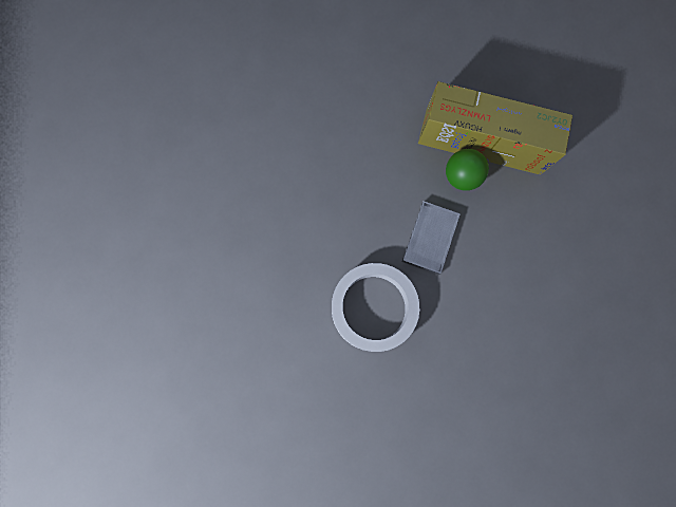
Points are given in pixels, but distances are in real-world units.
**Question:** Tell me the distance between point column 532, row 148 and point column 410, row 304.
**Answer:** Approximately 22.9 cm.

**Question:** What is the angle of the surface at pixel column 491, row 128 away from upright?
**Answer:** Approximately 90 degrees.

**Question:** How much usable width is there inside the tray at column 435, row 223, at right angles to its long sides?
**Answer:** Approximately 4.4 cm.

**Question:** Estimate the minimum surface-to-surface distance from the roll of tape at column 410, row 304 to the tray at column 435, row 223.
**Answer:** Approximately 1.6 cm.

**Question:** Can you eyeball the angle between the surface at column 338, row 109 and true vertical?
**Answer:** Approximately 90 degrees.

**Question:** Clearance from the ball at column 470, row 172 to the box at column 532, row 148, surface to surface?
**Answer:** Approximately 0.4 cm.

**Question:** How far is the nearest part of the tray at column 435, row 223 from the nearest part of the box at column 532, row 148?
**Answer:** Approximately 7.7 cm.

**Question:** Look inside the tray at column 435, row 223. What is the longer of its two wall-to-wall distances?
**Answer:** Approximately 7.6 cm.

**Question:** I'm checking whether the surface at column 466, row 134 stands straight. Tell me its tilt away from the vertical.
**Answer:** Approximately 2 degrees.

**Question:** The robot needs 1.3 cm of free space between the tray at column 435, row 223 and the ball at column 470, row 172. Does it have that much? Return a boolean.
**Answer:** True

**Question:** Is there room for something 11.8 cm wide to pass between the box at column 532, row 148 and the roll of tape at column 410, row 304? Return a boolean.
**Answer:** True

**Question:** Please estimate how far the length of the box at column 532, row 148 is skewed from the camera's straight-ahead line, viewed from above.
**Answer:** Approximately 80 degrees.

